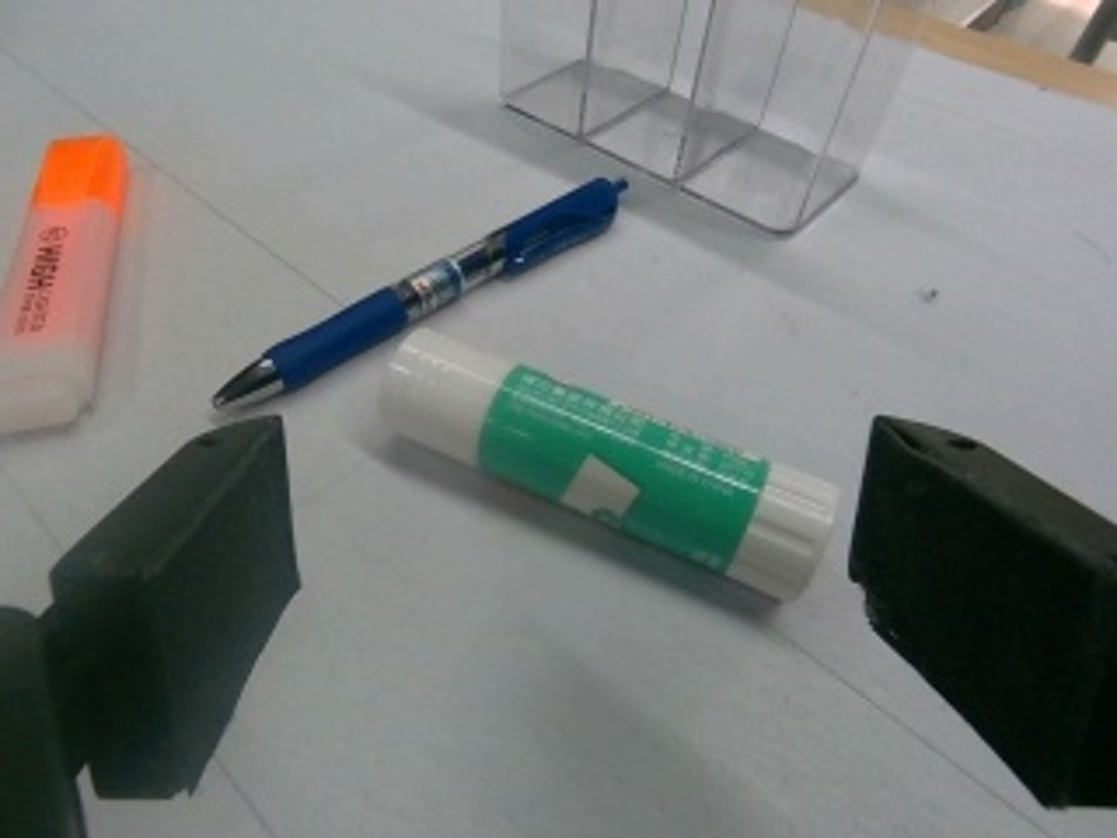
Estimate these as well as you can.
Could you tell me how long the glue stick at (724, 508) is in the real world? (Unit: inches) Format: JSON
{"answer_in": 3.9}
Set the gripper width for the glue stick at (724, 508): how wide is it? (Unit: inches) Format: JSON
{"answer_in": 0.9}
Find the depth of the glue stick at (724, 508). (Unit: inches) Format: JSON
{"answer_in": 6.0}
